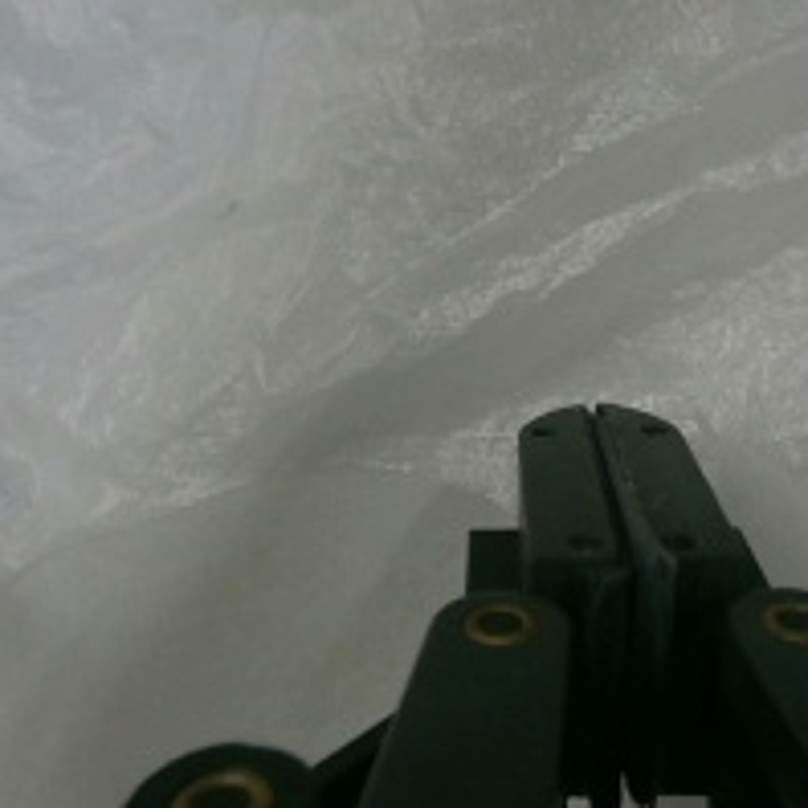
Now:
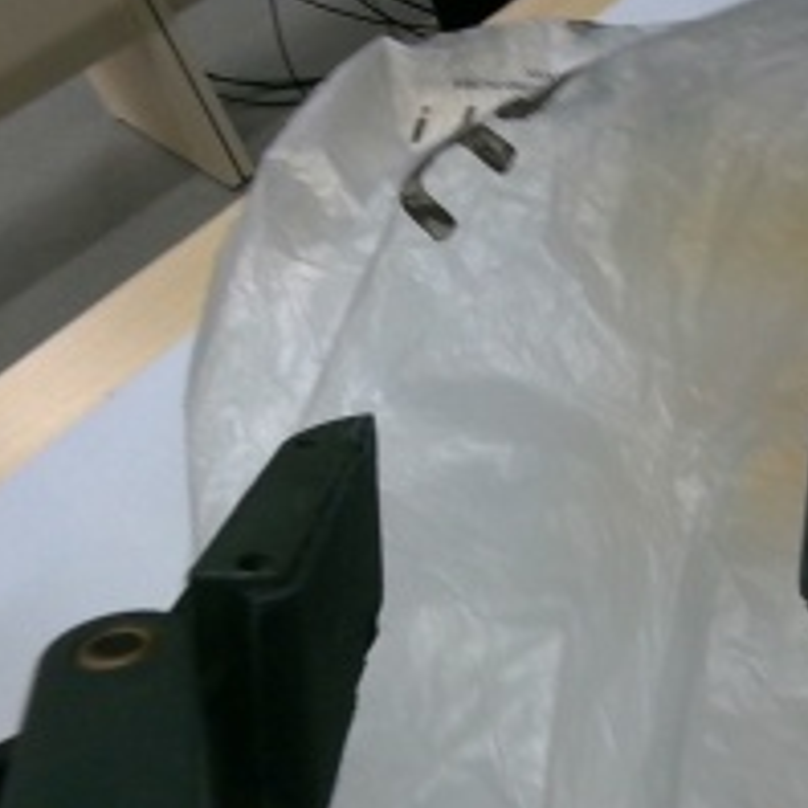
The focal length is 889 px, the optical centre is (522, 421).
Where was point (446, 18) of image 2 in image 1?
out of view
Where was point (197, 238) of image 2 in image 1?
out of view
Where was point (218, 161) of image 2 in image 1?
out of view
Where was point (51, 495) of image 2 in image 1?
out of view
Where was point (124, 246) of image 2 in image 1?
out of view
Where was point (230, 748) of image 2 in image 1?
on the gripper
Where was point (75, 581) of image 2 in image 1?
out of view
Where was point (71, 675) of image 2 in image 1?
on the gripper
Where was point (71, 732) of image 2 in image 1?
on the gripper
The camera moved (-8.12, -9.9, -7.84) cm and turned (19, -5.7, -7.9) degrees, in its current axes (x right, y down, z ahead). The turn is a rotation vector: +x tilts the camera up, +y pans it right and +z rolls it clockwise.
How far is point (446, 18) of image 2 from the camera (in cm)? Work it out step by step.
Same point in image 1: out of view, so can't triangulate
Depth: about 148.9 cm
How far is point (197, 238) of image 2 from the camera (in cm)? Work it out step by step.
Same point in image 1: out of view, so can't triangulate
Depth: about 48.4 cm
